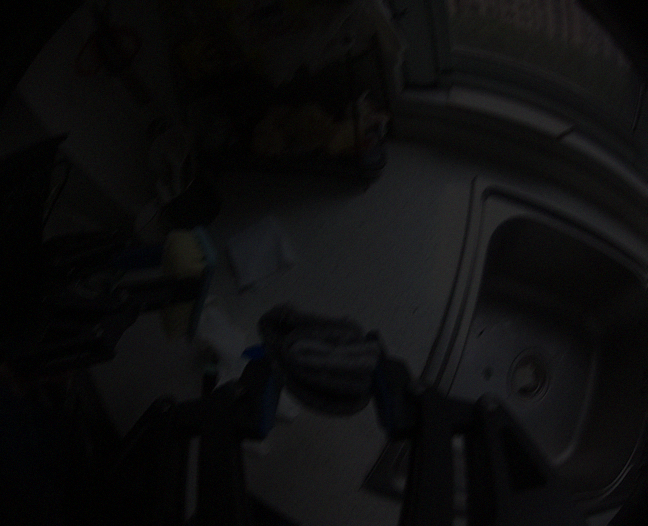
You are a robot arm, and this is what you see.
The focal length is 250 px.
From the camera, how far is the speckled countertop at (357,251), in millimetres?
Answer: 283 millimeters
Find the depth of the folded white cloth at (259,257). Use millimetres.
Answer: 309 millimeters
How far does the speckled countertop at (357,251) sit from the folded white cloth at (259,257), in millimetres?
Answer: 125 millimeters
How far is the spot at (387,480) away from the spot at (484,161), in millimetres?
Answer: 437 millimeters
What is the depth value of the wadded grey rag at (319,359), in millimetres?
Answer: 86 millimeters
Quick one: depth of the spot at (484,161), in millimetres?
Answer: 299 millimeters
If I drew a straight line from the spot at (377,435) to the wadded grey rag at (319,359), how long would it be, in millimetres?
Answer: 161 millimeters
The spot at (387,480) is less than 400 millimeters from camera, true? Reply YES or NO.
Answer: YES
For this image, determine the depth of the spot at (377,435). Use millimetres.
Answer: 186 millimeters
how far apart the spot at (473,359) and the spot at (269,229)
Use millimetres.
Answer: 386 millimeters
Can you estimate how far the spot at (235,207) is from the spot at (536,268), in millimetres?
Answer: 528 millimeters
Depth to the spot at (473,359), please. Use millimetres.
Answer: 345 millimeters
